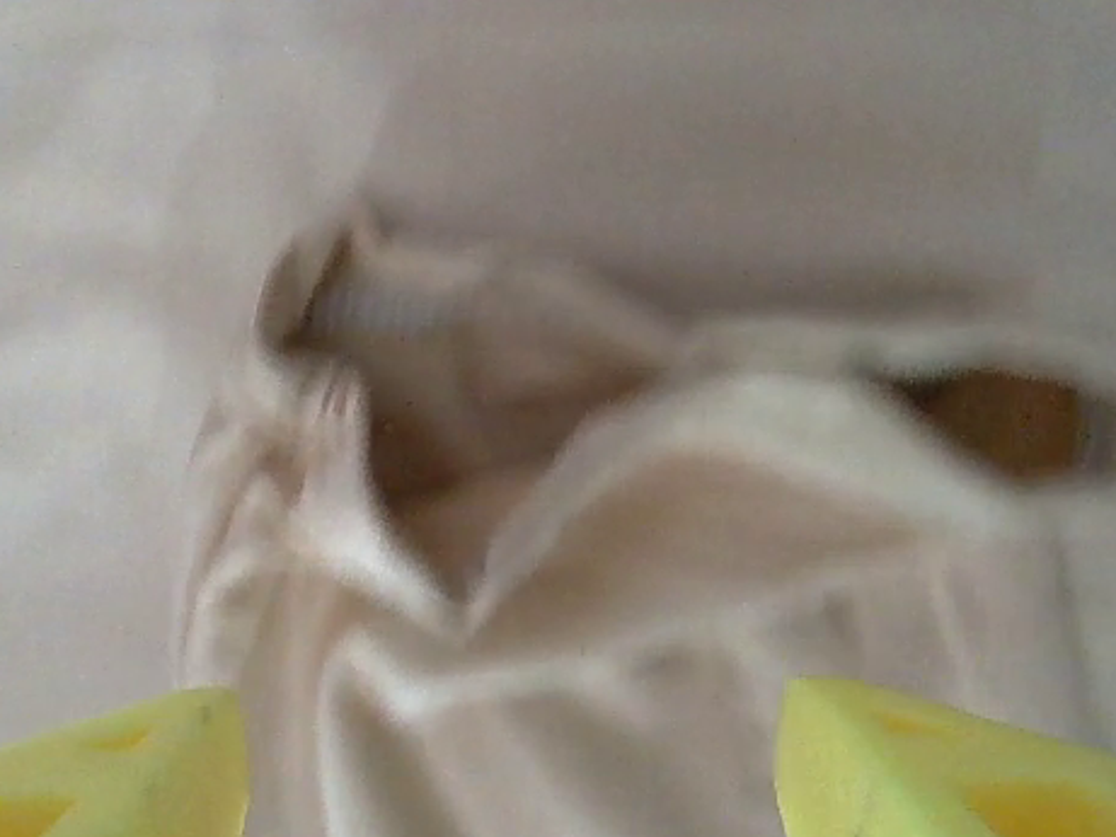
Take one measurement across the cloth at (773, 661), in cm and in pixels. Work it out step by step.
Real span ≈ 13.9 cm
Edge pixels: (191, 564), (1088, 714)
Apparent span = √((1088 - 191)² + (714 - 564)²) = 909 px
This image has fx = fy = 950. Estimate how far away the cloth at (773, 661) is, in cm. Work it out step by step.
Distance from the camera = focal length × real span / apparent span = 950 × 13.9 / 909 = 14.5 cm
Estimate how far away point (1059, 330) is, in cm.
12.2
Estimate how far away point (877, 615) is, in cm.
13.5
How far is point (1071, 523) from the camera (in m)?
0.126
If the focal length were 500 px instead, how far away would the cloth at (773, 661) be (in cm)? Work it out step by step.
Distance from the camera = focal length × real span / apparent span = 500 × 13.9 / 909 = 7.6 cm
